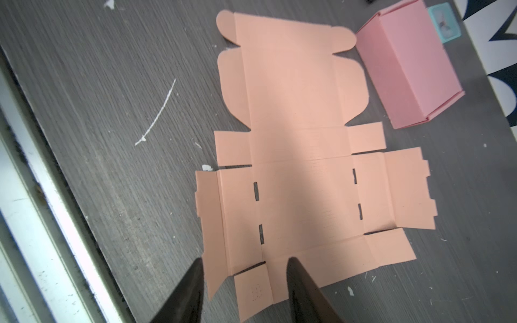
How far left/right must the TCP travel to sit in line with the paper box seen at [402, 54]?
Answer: 0.214 m to the right or so.
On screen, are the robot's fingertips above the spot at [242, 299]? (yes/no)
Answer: Yes.
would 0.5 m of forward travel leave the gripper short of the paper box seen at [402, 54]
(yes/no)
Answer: No
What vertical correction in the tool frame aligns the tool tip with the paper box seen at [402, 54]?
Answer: 0.101 m up.
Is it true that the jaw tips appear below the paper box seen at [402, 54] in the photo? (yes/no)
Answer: Yes.
